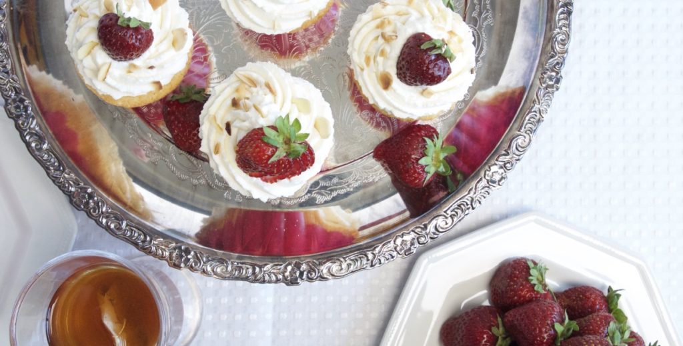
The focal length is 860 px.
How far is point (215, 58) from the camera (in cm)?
47.8
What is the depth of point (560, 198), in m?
0.52
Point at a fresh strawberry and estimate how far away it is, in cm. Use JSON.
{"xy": [415, 155], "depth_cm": 45.6}
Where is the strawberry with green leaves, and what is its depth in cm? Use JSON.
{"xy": [275, 151], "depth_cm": 43.1}
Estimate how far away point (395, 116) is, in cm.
47.1
